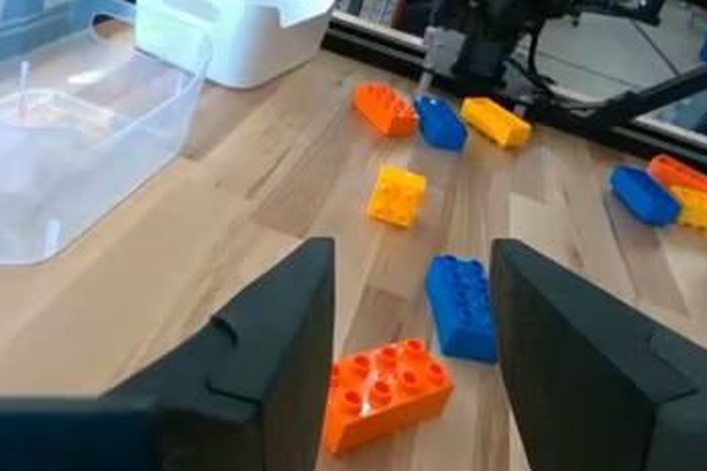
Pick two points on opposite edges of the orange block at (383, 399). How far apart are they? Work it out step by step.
Physical size ≈ 3.5 cm
Opposite edges: (365, 354), (396, 431)
Size in the image = √((396 - 365)² + (431 - 354)²) = 83 px
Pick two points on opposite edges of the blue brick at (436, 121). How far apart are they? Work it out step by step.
Physical size ≈ 6.1 cm
Opposite edges: (416, 101), (461, 146)
Size in the image = √((461 - 416)² + (146 - 101)²) = 64 px
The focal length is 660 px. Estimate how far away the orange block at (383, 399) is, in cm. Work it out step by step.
Depth = focal length · physical size / size in the image = 660 · 3.5 / 83 = 27.8 cm
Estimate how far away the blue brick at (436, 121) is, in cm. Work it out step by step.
Depth = focal length · physical size / size in the image = 660 · 6.1 / 64 = 62.9 cm
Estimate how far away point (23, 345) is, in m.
0.272
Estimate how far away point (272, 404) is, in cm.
6.0
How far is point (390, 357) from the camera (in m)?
0.299
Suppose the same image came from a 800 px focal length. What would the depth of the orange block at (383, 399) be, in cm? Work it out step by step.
Depth = focal length · physical size / size in the image = 800 · 3.5 / 83 = 33.7 cm
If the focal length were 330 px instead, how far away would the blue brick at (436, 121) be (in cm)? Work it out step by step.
Depth = focal length · physical size / size in the image = 330 · 6.1 / 64 = 31.5 cm
